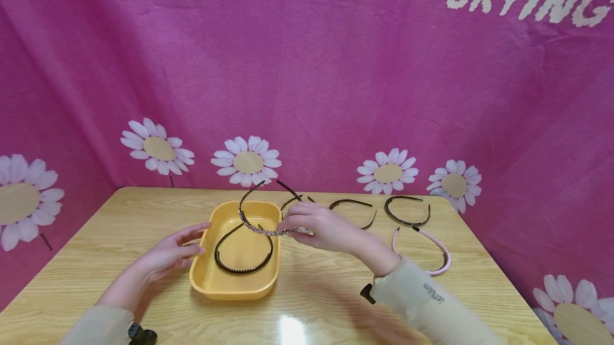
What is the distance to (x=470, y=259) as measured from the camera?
1.889ft

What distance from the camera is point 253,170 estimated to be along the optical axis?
67.8cm

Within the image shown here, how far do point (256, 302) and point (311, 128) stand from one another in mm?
438

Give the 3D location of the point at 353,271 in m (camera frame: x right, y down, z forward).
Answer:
(0.110, 0.239, 0.526)

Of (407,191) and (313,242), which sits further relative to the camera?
(407,191)

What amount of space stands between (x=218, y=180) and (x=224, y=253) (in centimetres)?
24.2

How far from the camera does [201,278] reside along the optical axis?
0.482m

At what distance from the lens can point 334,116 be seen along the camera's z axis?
22.75 inches

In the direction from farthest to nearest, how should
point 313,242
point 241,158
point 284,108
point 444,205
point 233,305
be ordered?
point 444,205 > point 241,158 > point 284,108 > point 233,305 > point 313,242

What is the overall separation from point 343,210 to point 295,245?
183mm

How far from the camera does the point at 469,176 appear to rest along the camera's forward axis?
0.662 m

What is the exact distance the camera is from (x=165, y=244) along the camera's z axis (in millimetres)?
443

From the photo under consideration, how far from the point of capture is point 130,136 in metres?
0.590

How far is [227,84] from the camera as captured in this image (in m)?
0.518

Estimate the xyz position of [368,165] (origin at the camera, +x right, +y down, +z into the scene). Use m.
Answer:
(0.184, -0.023, 0.673)

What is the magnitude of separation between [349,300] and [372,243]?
0.198 meters

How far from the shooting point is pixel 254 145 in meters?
0.628

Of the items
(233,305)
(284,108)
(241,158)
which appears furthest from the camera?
(241,158)

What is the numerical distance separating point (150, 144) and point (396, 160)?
64.5 centimetres

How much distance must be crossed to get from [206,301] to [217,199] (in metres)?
0.302

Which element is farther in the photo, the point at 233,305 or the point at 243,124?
the point at 243,124

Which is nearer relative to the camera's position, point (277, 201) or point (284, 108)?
point (284, 108)

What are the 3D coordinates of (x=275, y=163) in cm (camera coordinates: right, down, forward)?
(-7.8, -3.0, 66.4)
